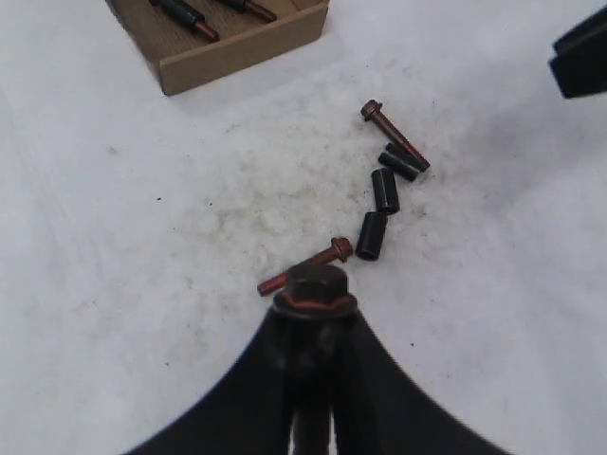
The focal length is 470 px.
The depth of the held bolt at column 315, row 291 is 10.5cm.
The distance separating the held bolt at column 315, row 291 and the spot at column 531, row 132 is roughly 38.2cm.
The vector from the spot at column 353, row 133 to the spot at column 272, row 74 has a length of 8.8cm.
In camera coordinates, the spot at column 531, row 132 has a depth of 41.9cm.
In the real scene, the spot at column 260, row 359 and the spot at column 492, row 292 are separated by 30.9cm, point to point.
Straight-line distance, the spot at column 174, row 409 to the spot at column 492, row 291: 24.0cm.
The photo places the spot at column 353, row 133 at a depth of 39.5cm.
Seen from the camera, the spot at column 492, row 292 lies at a depth of 35.5cm.
